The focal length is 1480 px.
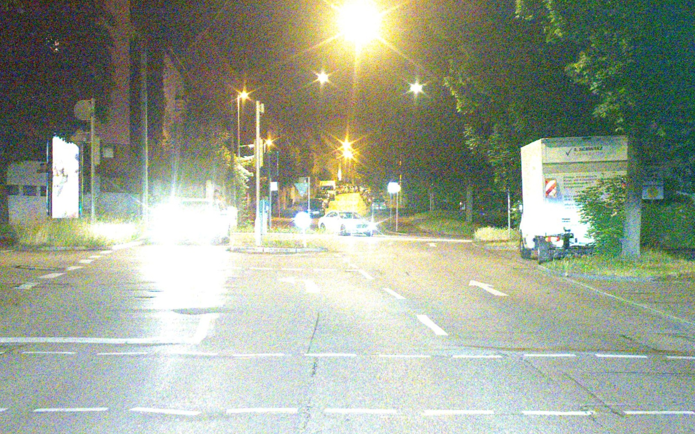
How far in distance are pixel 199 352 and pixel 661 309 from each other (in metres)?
8.62

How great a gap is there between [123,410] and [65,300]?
11383 mm

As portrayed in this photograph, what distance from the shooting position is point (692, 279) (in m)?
27.5

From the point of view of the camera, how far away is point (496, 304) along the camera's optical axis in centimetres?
2187

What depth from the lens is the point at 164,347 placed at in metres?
15.3

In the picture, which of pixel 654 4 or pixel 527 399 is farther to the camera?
pixel 654 4

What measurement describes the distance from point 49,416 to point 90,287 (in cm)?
1417

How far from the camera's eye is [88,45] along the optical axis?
5352cm

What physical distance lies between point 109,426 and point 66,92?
43397 millimetres

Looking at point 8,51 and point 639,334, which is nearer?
point 639,334

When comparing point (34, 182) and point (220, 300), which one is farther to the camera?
point (34, 182)

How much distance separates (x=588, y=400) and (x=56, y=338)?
275 inches

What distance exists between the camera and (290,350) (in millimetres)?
14915

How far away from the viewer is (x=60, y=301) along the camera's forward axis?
21332 mm

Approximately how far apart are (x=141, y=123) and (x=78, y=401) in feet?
217

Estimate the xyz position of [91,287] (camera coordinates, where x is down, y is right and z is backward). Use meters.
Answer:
(1.16, -4.26, -24.67)

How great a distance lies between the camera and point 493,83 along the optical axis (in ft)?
158

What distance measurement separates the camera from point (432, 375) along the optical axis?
1304 centimetres

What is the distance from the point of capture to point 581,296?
24.3 metres

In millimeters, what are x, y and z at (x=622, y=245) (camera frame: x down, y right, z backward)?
(624, 5989, -32152)

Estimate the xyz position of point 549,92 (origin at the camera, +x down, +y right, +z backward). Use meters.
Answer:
(-3.97, 6.47, -47.31)

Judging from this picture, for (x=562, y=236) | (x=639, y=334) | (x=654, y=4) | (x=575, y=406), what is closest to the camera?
(x=575, y=406)

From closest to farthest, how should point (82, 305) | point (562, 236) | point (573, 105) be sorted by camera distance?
point (82, 305), point (562, 236), point (573, 105)
